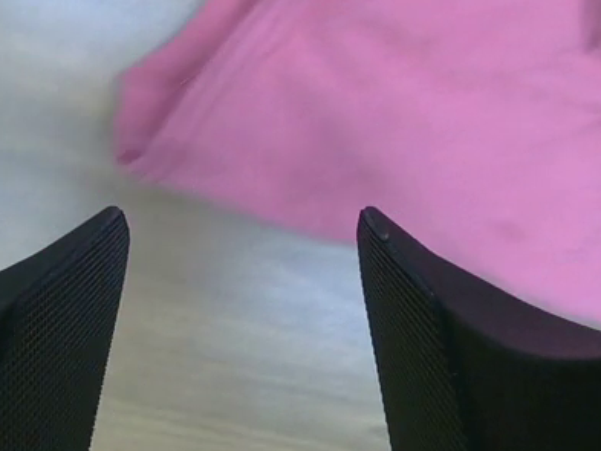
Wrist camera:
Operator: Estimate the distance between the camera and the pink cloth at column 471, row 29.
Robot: 0.257m.
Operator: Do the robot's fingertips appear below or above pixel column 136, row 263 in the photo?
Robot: The robot's fingertips appear above pixel column 136, row 263 in the photo.
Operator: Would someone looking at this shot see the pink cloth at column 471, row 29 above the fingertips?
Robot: Yes.
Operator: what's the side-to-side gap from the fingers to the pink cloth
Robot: 0.096m right, more or less.
